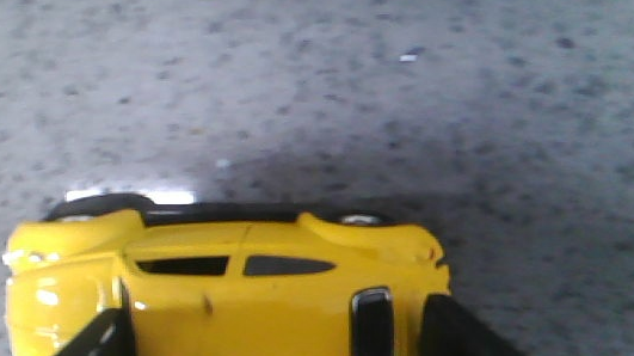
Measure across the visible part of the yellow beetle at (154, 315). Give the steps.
Physical span ≈ 8.2 cm
Edges: (7, 304), (418, 335)
Span in the image = √((418 − 7)² + (335 − 304)²) = 412 px
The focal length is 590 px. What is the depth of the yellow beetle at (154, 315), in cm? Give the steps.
Distance = focal length × physical span / span in the image = 590 × 8.2 / 412 = 11.7 cm
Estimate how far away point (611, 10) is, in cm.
13.4
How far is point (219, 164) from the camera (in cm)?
14.6
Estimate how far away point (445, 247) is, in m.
0.145
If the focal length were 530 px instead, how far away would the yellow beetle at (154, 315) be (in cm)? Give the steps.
Distance = focal length × physical span / span in the image = 530 × 8.2 / 412 = 10.5 cm
